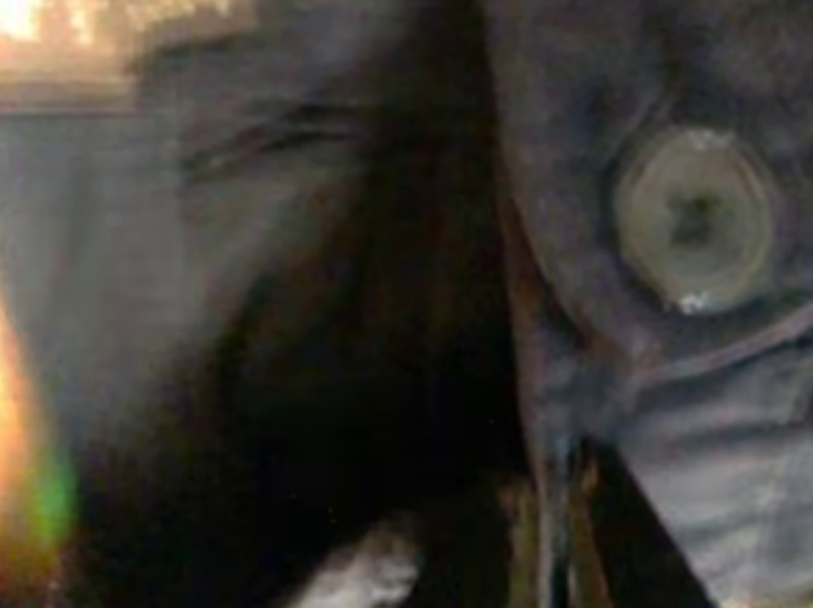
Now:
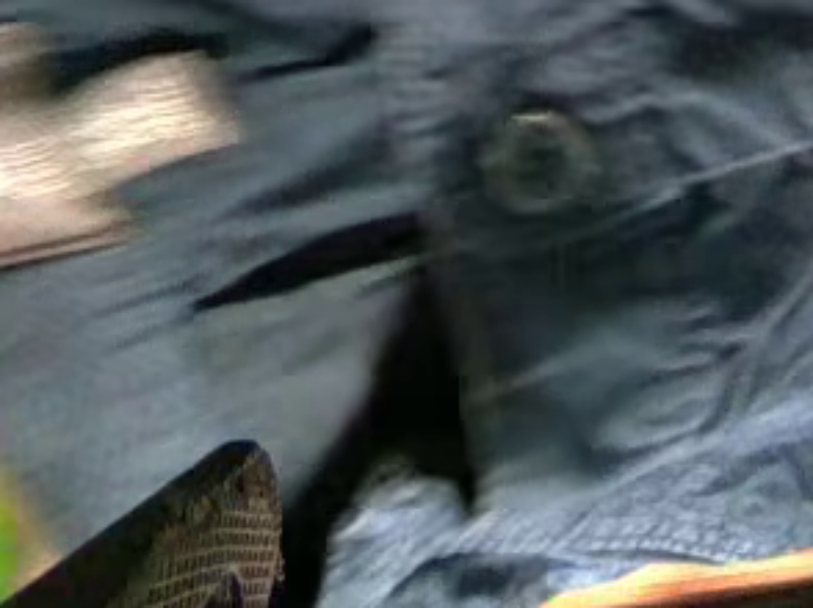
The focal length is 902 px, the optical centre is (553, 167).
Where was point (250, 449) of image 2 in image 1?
on the gripper
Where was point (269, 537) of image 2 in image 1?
on the gripper
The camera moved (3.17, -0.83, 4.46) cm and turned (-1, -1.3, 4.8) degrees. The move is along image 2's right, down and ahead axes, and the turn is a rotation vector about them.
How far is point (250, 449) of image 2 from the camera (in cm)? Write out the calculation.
In image 1: it moves with the camera, so can't triangulate
Depth by eye ≈ 9.1 cm
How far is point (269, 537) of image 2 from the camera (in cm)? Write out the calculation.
In image 1: it moves with the camera, so can't triangulate
Depth by eye ≈ 9.8 cm
